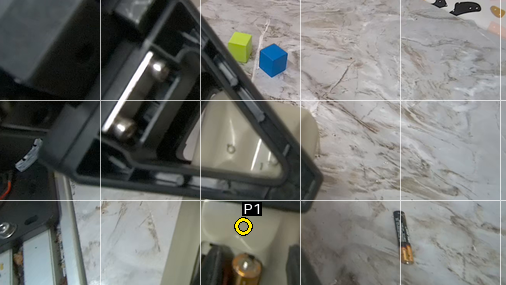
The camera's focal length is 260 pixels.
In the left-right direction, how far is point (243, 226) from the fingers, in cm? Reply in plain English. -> Close to 0.3 cm to the left.
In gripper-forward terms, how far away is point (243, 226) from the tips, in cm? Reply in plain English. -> Looks like 0.7 cm.
